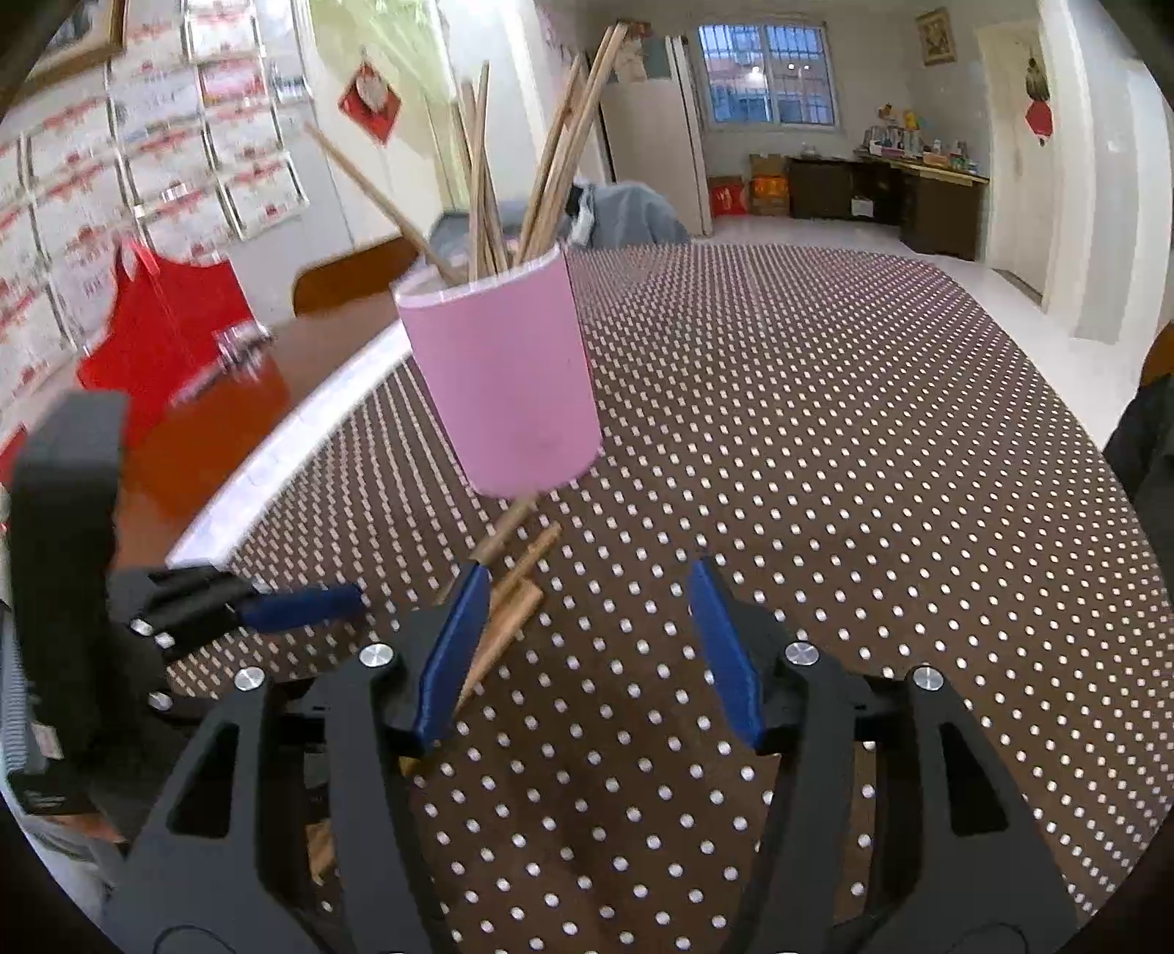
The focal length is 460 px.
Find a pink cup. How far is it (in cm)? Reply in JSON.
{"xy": [495, 346], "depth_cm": 18.5}
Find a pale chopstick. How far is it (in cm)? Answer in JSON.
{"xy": [442, 266], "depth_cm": 21.5}
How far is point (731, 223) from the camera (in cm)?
351.0
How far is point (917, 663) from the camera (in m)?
0.125
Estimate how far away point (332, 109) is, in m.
1.062
